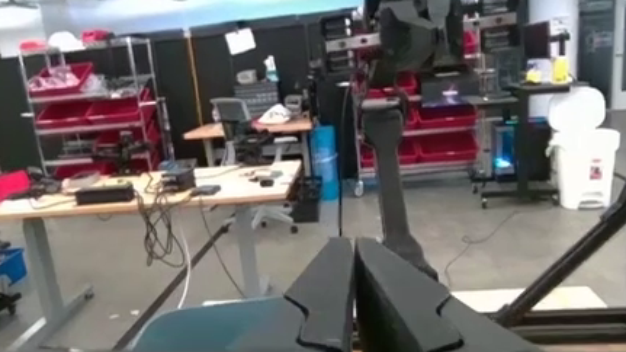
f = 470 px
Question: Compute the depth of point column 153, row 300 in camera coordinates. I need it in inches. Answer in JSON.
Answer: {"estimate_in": 115.4}

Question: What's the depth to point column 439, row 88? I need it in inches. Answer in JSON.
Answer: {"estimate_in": 176.1}

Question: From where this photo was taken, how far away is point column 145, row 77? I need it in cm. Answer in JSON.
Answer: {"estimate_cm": 504.7}

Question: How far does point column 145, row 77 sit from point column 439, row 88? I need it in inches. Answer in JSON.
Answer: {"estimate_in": 120.4}

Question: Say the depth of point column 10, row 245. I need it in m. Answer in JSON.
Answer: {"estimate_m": 3.542}

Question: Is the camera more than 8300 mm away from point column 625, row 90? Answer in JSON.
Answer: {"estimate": false}

